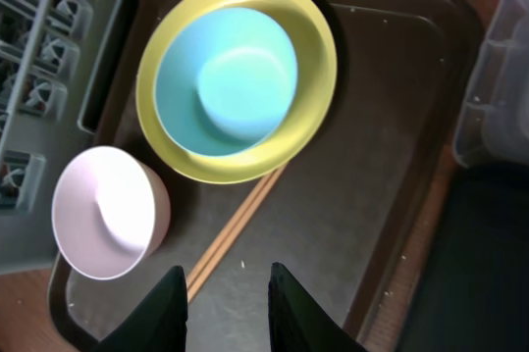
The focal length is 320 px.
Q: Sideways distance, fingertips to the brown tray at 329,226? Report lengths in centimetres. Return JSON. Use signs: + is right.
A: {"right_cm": 8.7}
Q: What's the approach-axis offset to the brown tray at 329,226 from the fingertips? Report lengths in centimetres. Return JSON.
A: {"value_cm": 14.5}
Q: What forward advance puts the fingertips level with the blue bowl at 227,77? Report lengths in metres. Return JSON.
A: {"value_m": 0.235}
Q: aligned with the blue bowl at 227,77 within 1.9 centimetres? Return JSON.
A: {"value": false}
